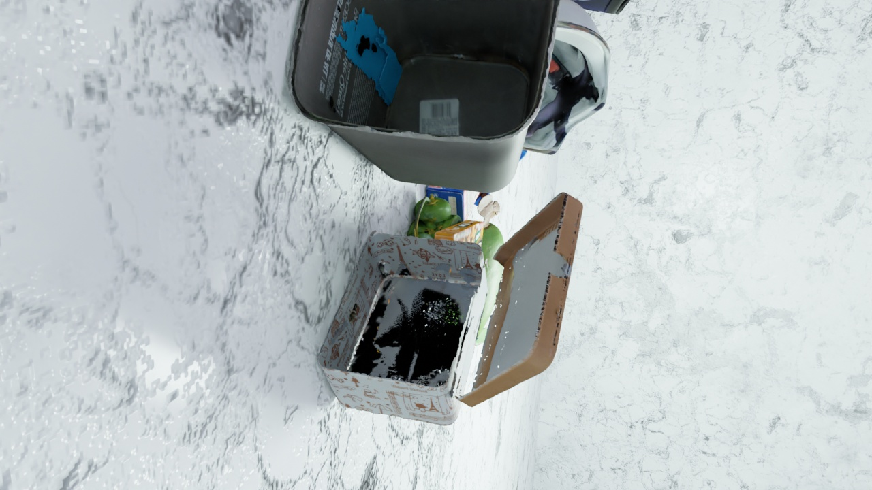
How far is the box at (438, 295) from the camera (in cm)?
59.5
